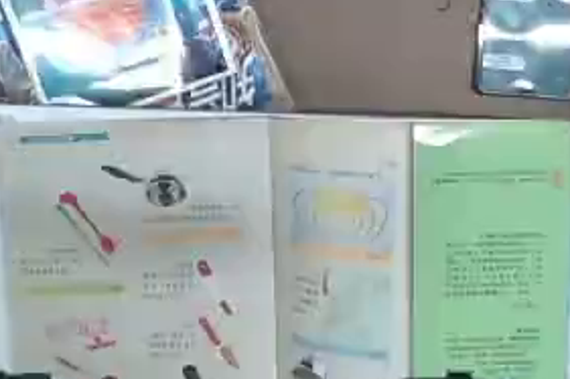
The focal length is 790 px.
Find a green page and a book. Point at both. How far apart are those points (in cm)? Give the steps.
Green page: pixel (489, 183), depth ≈ 42.1 cm
Book: pixel (228, 284), depth ≈ 48.0 cm
Gap across the image ≈ 15.8 cm
Depth gap = 48.0 - 42.1 = 5.9 cm
Total distance = √(gap across the image² + depth gap²) = √(15.8² + 5.9²) = 16.9 cm
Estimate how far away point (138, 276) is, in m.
0.48
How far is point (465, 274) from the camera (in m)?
0.43
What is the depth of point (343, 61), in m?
0.58
